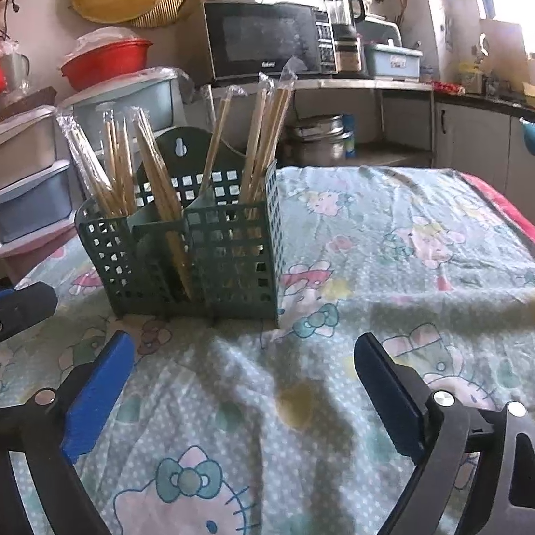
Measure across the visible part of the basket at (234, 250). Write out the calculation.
Real span ~ 17.5 cm
Edge pixels: (176, 315), (184, 127)
Span in the image = sqrt((184 - 176)**2 + (315 - 127)**2) = 188 px
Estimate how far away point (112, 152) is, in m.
0.275
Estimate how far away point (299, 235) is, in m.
0.371
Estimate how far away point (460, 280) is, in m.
0.240
